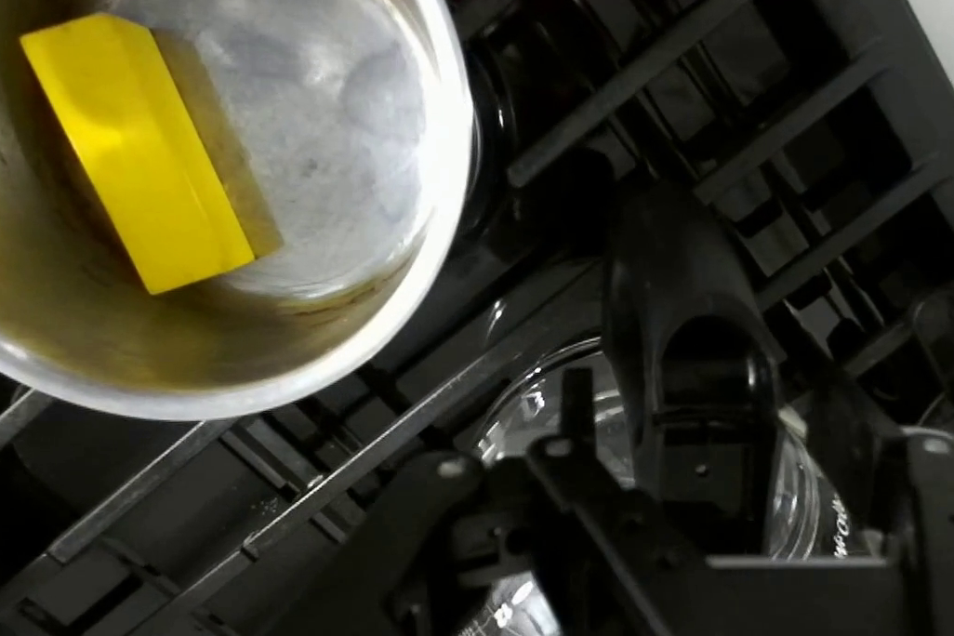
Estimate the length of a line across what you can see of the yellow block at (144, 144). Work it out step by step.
Actual size ≈ 3.7 cm
Edges: (86, 173), (193, 121)
Size in the image = √((193 - 86)² + (173 - 121)²) = 119 px
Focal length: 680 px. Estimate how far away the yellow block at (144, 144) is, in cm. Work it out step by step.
Depth = focal length × actual size / size in the image = 680 × 3.7 / 119 = 21.1 cm
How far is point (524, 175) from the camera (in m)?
0.26
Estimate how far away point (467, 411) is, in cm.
31.9
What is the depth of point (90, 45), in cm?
20.6
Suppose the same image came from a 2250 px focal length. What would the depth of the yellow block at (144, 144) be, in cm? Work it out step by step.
Depth = focal length × actual size / size in the image = 2250 × 3.7 / 119 = 70.0 cm
